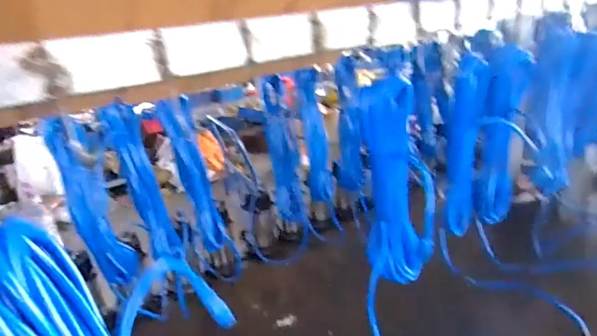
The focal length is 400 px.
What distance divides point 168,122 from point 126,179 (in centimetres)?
13.4

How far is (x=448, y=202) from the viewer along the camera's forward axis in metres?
0.807

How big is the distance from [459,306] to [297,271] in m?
0.488

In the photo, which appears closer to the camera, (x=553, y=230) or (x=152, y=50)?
(x=152, y=50)

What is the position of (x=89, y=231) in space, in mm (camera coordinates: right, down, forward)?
(-388, 117, 733)

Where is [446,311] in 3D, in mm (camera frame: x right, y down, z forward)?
(424, 412, 1131)

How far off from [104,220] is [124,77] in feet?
1.378

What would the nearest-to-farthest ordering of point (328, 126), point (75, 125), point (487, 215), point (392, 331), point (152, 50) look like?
1. point (152, 50)
2. point (75, 125)
3. point (487, 215)
4. point (328, 126)
5. point (392, 331)

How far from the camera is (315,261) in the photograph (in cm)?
129.3

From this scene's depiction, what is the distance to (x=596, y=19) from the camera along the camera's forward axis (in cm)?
106.0

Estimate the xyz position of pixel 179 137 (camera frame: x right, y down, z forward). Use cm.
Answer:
(-23.5, -5.9, 77.6)

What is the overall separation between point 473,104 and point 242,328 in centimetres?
76.8

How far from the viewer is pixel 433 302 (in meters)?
1.162

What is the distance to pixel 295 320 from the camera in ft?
3.458

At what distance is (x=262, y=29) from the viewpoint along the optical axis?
49.6cm

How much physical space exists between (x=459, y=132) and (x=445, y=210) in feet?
0.546

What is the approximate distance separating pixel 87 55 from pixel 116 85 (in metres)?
0.038

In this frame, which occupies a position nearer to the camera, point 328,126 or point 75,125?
point 75,125

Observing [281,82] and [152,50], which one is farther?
[281,82]

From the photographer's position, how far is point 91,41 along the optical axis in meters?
0.399

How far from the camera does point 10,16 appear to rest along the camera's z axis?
0.346 metres

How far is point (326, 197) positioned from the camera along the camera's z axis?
0.992 meters

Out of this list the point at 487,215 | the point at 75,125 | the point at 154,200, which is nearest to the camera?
the point at 75,125
